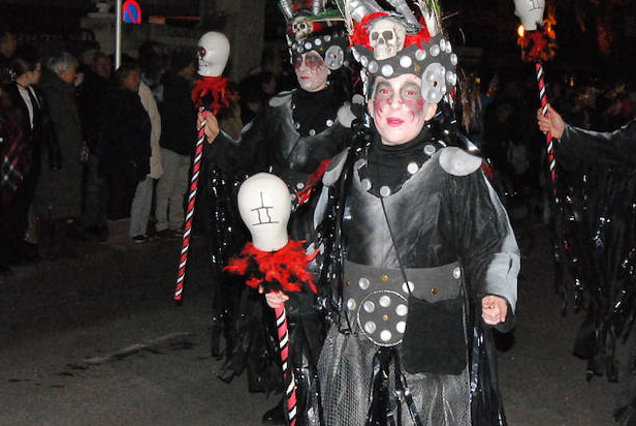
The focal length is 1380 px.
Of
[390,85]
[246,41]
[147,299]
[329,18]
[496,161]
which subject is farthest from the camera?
[246,41]

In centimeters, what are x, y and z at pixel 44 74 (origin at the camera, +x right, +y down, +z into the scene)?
(-244, -124, 1268)

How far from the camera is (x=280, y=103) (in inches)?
283

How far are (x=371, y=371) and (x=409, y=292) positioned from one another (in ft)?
0.95

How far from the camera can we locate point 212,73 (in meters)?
6.28

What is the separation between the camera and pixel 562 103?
47.9 ft

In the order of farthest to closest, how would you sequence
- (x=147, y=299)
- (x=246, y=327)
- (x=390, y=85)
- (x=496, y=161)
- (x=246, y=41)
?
(x=246, y=41) > (x=496, y=161) > (x=147, y=299) > (x=246, y=327) > (x=390, y=85)

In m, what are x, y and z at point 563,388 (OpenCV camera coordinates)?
(1.45, 1.03, 8.07)

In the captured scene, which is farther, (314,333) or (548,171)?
(548,171)

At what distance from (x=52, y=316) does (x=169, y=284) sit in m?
1.73

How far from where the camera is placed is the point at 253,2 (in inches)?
824

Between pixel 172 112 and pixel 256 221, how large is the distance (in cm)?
992

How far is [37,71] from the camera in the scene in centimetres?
1238

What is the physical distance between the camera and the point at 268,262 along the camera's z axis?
4172mm

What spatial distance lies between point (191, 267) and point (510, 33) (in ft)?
81.6

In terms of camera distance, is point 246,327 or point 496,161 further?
point 496,161

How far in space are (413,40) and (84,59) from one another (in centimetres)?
1067

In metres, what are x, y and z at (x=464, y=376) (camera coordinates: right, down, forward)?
(0.48, 0.54, 4.51)

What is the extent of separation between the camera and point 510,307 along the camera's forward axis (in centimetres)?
450

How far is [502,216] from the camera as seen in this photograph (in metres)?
4.56

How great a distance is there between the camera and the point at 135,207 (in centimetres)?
1393

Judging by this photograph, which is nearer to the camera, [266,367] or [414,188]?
[414,188]

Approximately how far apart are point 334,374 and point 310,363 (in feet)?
0.45
